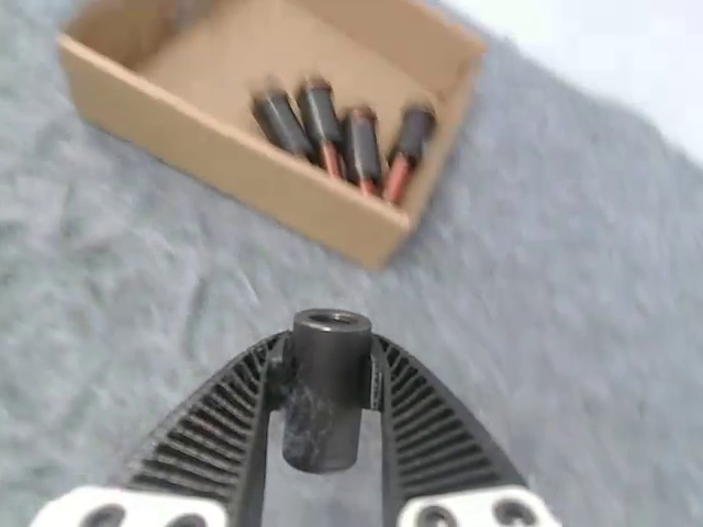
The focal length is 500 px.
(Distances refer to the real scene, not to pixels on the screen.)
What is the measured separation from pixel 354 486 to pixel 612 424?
0.178 m

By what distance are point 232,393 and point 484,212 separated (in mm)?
261

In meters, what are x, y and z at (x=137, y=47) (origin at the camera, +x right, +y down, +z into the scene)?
(-0.116, -0.118, 0.277)

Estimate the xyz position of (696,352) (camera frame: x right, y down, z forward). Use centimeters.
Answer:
(24.7, 6.6, 35.0)

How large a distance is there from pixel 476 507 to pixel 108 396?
0.157 metres

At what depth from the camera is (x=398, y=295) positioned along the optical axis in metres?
0.268

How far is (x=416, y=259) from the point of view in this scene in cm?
28.5

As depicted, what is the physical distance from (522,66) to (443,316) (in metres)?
0.271

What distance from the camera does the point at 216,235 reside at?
9.46 inches

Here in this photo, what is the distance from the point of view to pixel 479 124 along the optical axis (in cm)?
37.1

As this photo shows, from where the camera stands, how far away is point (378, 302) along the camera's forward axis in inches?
10.24

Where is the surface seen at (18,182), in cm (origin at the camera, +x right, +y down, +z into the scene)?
(-14.4, -3.4, 22.0)

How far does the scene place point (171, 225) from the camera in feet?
0.767

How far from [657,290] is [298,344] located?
1.126 feet

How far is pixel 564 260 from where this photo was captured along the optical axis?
340 millimetres

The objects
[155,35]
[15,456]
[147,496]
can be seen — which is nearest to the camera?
[147,496]

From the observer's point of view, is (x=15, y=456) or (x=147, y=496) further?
(x=15, y=456)

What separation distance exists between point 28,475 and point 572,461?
25.1cm

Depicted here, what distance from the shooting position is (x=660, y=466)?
0.959ft

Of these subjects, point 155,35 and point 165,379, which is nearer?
point 165,379

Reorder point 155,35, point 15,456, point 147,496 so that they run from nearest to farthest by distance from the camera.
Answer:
point 147,496, point 15,456, point 155,35

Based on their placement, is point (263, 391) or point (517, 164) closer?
point (263, 391)

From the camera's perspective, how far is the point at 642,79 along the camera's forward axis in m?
0.424
